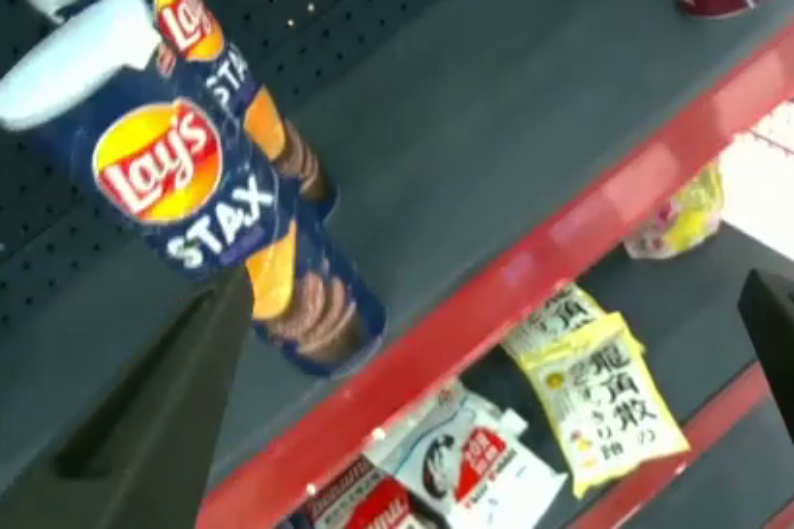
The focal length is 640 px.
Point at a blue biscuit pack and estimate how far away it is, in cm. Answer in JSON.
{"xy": [109, 99], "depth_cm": 22.2}
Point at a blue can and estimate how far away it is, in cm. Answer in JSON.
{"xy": [194, 37], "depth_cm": 34.9}
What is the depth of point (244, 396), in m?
0.398
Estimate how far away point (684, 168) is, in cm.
39.7
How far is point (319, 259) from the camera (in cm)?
31.6
